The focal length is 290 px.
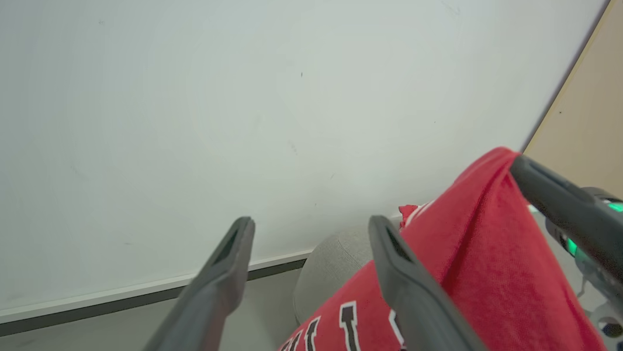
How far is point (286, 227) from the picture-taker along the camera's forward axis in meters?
0.843

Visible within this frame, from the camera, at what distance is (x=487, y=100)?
3.690 ft

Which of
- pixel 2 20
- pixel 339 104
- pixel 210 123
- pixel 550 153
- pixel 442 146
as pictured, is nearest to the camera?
pixel 2 20

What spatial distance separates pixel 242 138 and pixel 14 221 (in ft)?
1.437

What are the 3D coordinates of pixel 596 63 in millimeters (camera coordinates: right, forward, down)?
(1194, 1201, -470)

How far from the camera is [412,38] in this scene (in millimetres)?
781

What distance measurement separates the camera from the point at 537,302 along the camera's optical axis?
0.098 m

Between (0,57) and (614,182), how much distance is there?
185.0cm

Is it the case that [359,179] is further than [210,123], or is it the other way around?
[359,179]

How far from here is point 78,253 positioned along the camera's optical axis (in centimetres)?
54.1

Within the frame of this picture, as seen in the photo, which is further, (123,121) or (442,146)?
(442,146)

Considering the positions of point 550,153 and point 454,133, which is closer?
point 454,133

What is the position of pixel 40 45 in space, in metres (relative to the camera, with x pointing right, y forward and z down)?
(-0.389, 0.398, -0.188)

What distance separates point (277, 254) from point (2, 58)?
0.722 meters

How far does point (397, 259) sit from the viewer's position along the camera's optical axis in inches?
3.29

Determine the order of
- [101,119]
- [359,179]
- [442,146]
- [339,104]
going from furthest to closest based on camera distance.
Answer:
[442,146] → [359,179] → [339,104] → [101,119]

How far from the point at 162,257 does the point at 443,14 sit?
96.0 cm

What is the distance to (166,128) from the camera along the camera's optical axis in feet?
1.780

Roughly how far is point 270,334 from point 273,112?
0.559m

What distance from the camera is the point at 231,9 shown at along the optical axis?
521 millimetres

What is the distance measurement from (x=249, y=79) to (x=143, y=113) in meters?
0.209

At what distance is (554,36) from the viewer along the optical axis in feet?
3.908

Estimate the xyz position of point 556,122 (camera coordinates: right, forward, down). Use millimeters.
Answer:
(1129, 1330, -245)
